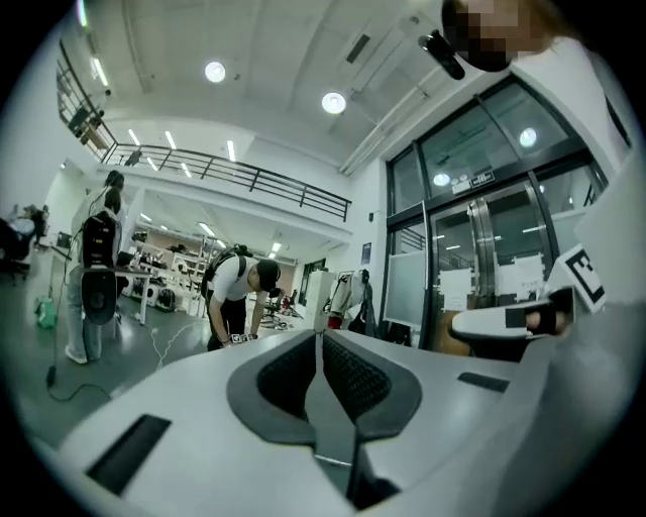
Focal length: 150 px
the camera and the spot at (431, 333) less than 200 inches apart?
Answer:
Yes
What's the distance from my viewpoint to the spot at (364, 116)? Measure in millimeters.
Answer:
2922 millimeters
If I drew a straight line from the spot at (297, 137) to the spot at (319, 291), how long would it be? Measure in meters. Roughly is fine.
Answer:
4.55 meters
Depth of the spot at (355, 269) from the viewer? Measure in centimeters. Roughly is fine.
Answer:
351 centimeters
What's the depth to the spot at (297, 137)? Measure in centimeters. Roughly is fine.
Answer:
390 centimeters
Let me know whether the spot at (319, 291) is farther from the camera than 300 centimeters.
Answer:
Yes
